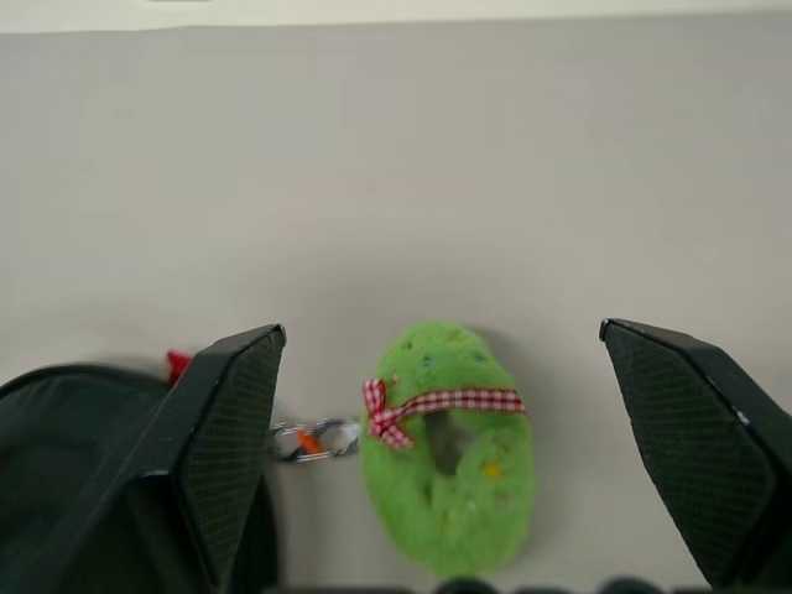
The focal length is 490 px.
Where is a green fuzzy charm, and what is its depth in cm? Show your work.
Location: (452, 494)
Endpoints: (362, 454), (530, 442)
Size in pixels = √((530 − 362)² + (454 − 442)²) = 168 px
True size ≈ 5.5 cm
Distance = focal length × true size ÷ size in pixels = 490 × 5.5 ÷ 168 = 16.0 cm
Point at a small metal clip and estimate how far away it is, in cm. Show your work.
Location: (344, 426)
Endpoints: (314, 424), (318, 460)
Size in pixels = √((318 − 314)² + (460 − 424)²) = 36 px
True size ≈ 1.3 cm
Distance = focal length × true size ÷ size in pixels = 490 × 1.3 ÷ 36 = 17.7 cm
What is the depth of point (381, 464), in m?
0.16
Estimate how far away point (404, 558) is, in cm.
15.9
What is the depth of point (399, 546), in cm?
14.9
